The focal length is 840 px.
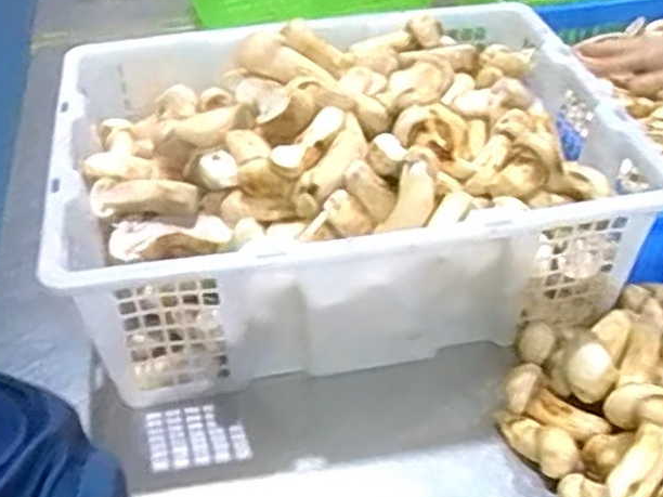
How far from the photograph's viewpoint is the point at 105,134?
0.794 meters

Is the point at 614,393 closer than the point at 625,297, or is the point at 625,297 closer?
the point at 614,393

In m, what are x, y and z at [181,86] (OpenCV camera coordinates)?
(-0.151, -0.164, 0.838)

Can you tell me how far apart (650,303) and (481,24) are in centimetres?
34.3

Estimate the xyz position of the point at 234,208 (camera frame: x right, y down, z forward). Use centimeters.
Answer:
(-7.9, -3.4, 68.9)

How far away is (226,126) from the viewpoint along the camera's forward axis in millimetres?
745

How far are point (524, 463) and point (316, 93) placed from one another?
341 millimetres

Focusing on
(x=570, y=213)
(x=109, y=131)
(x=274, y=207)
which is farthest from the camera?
(x=109, y=131)

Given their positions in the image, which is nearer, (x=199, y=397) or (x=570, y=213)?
(x=570, y=213)

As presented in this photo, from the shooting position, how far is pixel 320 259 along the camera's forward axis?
583 millimetres

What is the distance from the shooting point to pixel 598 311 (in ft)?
2.367

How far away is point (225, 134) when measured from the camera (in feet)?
2.371

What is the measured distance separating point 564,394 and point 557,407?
25 millimetres

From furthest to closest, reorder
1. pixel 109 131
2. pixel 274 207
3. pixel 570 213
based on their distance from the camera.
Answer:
pixel 109 131
pixel 274 207
pixel 570 213

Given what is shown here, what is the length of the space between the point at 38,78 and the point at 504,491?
2.843ft

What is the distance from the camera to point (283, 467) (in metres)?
0.648

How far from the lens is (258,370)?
26.94 inches

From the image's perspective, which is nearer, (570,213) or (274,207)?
(570,213)

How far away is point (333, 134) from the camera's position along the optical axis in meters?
0.690

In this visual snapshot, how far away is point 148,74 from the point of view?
0.844 meters

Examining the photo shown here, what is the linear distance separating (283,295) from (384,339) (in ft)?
0.368

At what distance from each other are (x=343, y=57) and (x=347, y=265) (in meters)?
0.305

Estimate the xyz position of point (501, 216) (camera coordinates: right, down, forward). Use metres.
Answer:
(0.123, -0.024, 0.609)
